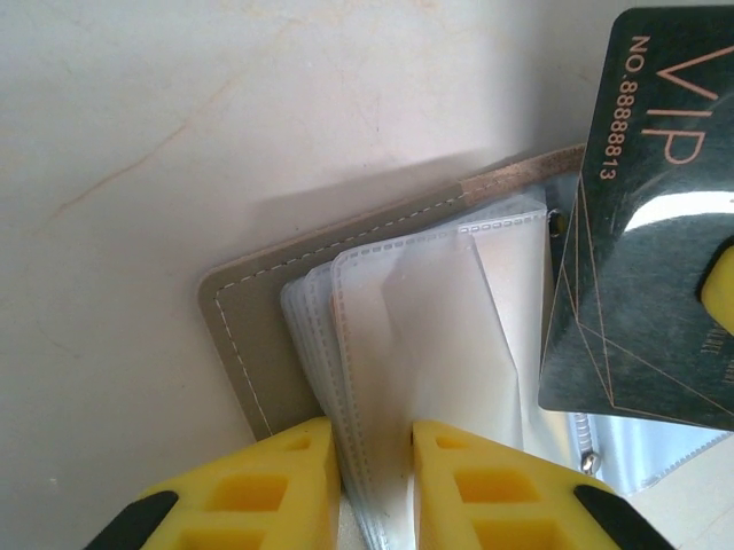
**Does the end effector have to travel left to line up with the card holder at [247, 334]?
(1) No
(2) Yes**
2

